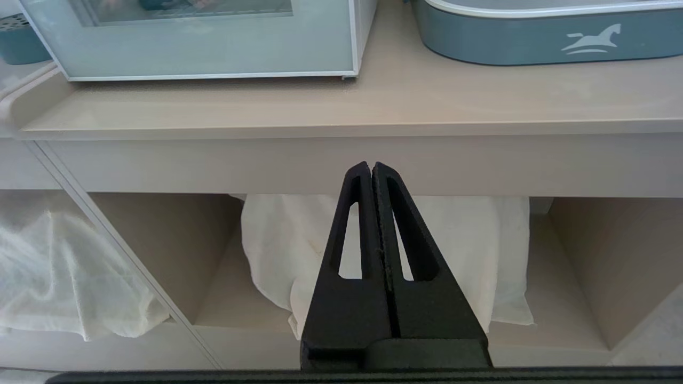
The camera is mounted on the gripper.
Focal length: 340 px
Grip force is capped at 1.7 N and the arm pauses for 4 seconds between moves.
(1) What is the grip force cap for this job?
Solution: 1.7 N
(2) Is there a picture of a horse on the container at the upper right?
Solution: Yes, a white horse is shown on its side.
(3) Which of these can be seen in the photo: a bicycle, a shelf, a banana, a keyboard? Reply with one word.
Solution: Shelf
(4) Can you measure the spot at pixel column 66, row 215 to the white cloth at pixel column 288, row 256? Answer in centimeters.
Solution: ~46.5 cm
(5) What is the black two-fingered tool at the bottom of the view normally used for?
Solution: Gripping and picking up objects
